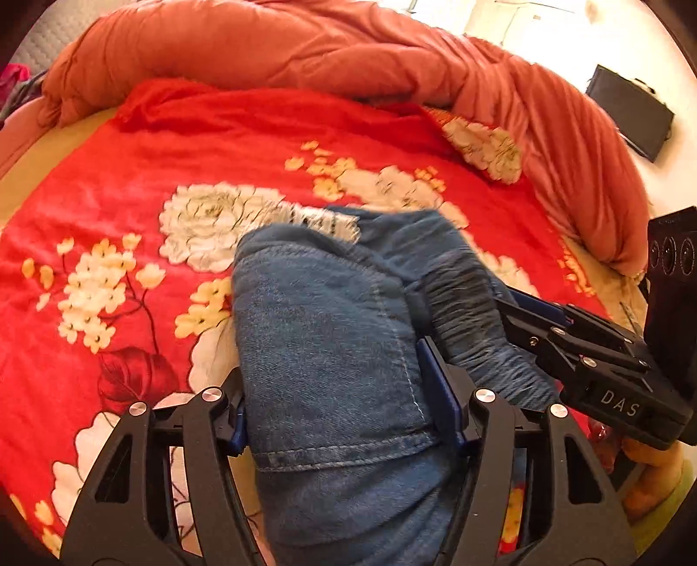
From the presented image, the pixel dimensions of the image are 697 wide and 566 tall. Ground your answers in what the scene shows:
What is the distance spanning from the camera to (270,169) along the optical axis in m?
0.26

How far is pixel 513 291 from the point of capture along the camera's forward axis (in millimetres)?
153

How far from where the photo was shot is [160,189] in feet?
0.64

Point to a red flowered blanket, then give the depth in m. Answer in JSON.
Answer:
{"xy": [183, 166], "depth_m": 0.226}

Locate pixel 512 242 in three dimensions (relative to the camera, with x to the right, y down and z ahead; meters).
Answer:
(0.218, -0.046, 0.305)

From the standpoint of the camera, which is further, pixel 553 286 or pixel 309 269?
pixel 553 286

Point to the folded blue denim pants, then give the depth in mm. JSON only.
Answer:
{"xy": [331, 344], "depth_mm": 89}

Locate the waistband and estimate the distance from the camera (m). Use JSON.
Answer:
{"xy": [475, 318], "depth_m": 0.112}

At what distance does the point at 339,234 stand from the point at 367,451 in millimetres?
144

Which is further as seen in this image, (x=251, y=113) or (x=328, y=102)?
(x=328, y=102)

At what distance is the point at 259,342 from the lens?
3.43 inches

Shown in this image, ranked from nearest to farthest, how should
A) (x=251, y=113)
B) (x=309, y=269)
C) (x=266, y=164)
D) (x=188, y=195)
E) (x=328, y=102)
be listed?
(x=309, y=269) < (x=188, y=195) < (x=266, y=164) < (x=251, y=113) < (x=328, y=102)

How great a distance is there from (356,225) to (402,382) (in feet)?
0.44

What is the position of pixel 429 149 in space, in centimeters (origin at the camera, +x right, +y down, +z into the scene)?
(13.9, -21.8, 40.7)

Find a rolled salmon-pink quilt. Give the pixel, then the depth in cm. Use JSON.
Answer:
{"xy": [305, 48], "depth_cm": 32.4}

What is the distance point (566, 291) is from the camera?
0.27 metres

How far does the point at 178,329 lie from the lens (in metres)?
0.13

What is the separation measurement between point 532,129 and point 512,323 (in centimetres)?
56.1

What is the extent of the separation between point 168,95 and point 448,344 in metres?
0.47

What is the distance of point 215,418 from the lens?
2.61 inches

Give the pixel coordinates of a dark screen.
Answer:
[627,113]

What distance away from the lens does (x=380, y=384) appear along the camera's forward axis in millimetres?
84
